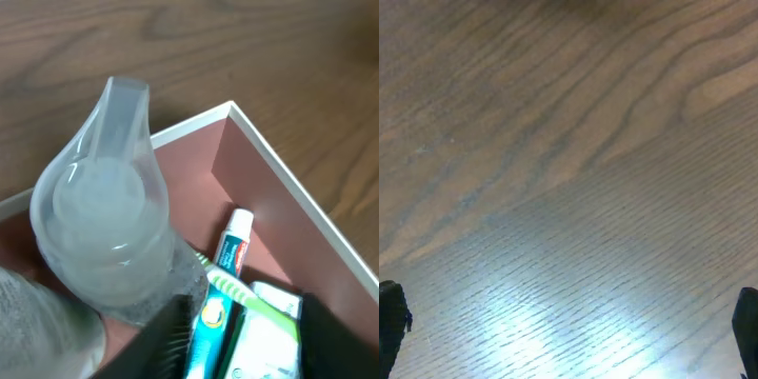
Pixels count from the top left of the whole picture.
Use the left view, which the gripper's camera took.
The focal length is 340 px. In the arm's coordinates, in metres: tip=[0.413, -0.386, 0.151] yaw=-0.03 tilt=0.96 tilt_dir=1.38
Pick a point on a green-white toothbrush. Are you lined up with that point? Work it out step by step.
Green-white toothbrush: at (239, 286)
Going straight down, the gripper lands at: (182, 343)
Offset right in the picture ~ 0.030 m
Offset up in the picture ~ 0.032 m
Picture right, in the arm's axes = (cos(yaw), sin(yaw)) = (cos(-0.03), sin(-0.03)) = (1.000, -0.030)
Picture up, in the arm's axes = (-sin(yaw), cos(yaw)) = (0.030, 1.000)
Move = offset right * picture right + offset up * picture up = 0.030 * (1.000, -0.030) + 0.032 * (0.030, 1.000) = (0.031, 0.031) m
Goal = tip + move = (0.413, -0.386) + (0.031, 0.031) = (0.444, -0.355) m
Length of the move = sqrt(0.031**2 + 0.031**2) = 0.044 m
Lined up (within 0.02 m)? 0.044 >= 0.02, so no
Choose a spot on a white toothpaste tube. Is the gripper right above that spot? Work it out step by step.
White toothpaste tube: at (232, 247)
Going straight down, the gripper lands at: (182, 343)
Offset right in the picture ~ 0.027 m
Offset up in the picture ~ 0.061 m
Picture right, in the arm's axes = (cos(yaw), sin(yaw)) = (cos(-0.03), sin(-0.03)) = (1.000, -0.030)
Picture up, in the arm's axes = (-sin(yaw), cos(yaw)) = (0.030, 1.000)
Move = offset right * picture right + offset up * picture up = 0.027 * (1.000, -0.030) + 0.061 * (0.030, 1.000) = (0.029, 0.060) m
Goal = tip + move = (0.413, -0.386) + (0.029, 0.060) = (0.442, -0.326) m
Length of the move = sqrt(0.029**2 + 0.060**2) = 0.067 m
Lined up (within 0.02 m)? 0.067 >= 0.02, so no
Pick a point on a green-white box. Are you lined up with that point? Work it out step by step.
Green-white box: at (271, 337)
Going straight down, the gripper lands at: (182, 343)
Offset right in the picture ~ 0.051 m
Offset up in the picture ~ 0.003 m
Picture right, in the arm's axes = (cos(yaw), sin(yaw)) = (cos(-0.03), sin(-0.03)) = (1.000, -0.030)
Picture up, in the arm's axes = (-sin(yaw), cos(yaw)) = (0.030, 1.000)
Move = offset right * picture right + offset up * picture up = 0.051 * (1.000, -0.030) + 0.003 * (0.030, 1.000) = (0.051, 0.001) m
Goal = tip + move = (0.413, -0.386) + (0.051, 0.001) = (0.464, -0.385) m
Length of the move = sqrt(0.051**2 + 0.001**2) = 0.051 m
Lined up (within 0.02 m)? 0.051 >= 0.02, so no
